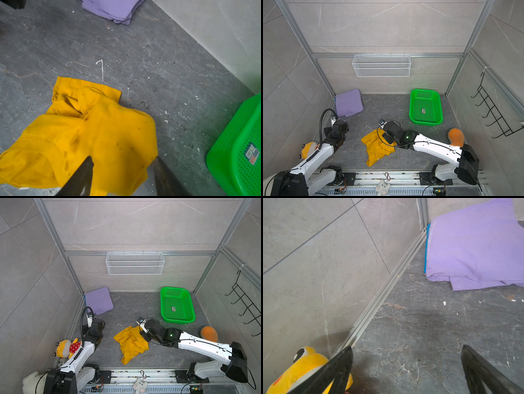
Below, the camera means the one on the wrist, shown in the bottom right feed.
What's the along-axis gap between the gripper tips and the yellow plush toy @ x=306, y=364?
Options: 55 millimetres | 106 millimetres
55 millimetres
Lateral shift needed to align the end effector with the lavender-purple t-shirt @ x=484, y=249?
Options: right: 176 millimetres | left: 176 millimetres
right: 176 millimetres
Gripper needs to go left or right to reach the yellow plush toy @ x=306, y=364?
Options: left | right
left
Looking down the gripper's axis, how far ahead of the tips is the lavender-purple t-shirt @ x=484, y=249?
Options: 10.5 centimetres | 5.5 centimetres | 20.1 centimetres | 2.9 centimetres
20.1 centimetres
